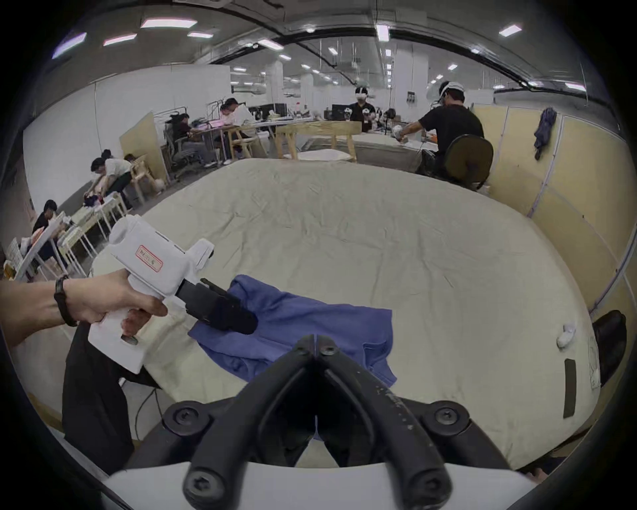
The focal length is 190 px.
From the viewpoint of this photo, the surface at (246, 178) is 0.80 meters away.
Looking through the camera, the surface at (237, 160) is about 3.06 meters away.
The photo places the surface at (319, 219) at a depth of 0.51 meters.
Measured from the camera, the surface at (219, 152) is 3.12 meters away.
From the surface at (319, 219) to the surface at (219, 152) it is 3.87 meters.
